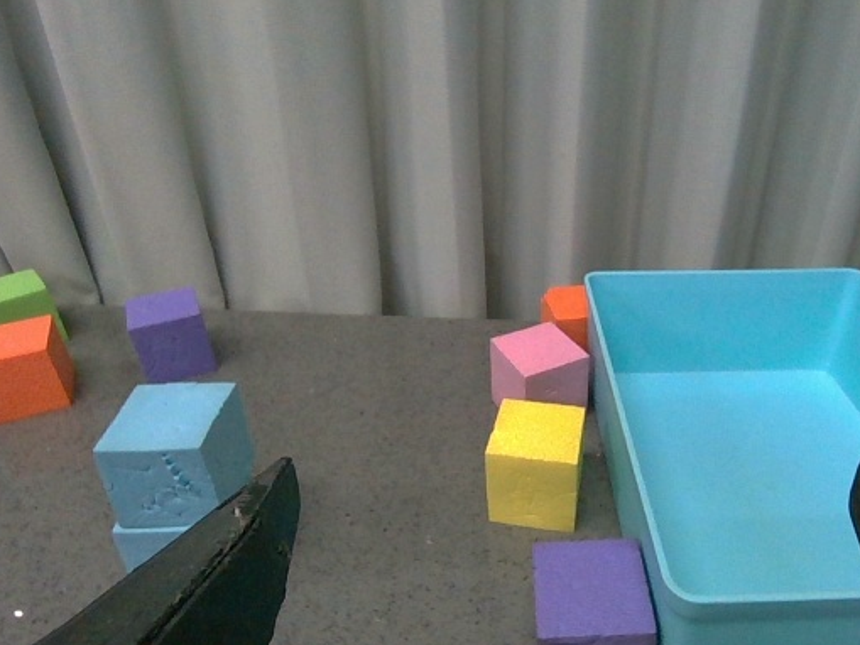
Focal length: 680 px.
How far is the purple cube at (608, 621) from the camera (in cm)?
33.4
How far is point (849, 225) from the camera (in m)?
0.648
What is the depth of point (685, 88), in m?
0.615
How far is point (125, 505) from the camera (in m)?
0.377
